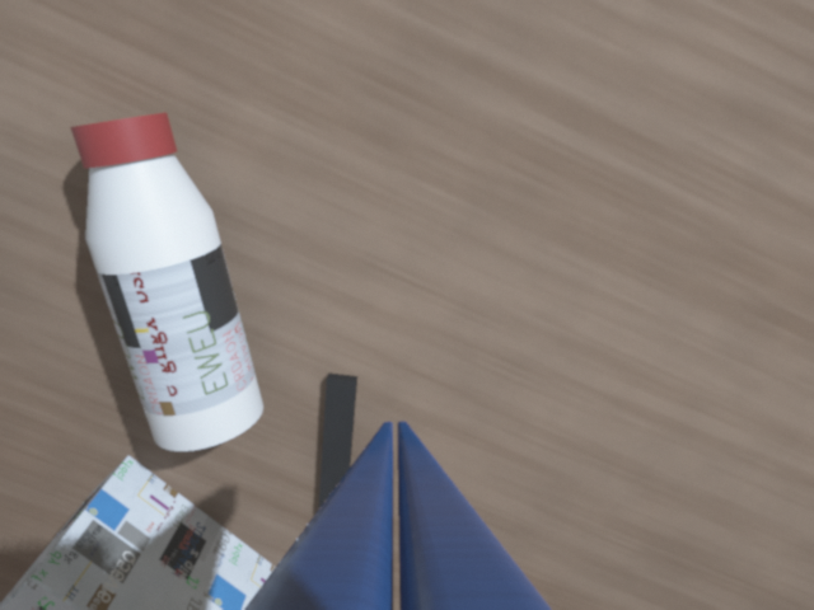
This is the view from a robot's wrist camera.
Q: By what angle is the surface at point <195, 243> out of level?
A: 61°.
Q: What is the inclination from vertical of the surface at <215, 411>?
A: 55°.
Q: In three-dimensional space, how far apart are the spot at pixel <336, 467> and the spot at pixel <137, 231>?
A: 13.1 centimetres.
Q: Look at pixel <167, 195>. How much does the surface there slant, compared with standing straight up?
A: 35°.
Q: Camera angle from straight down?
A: 21°.
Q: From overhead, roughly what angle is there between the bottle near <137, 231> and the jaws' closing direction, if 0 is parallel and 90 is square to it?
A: 82°.
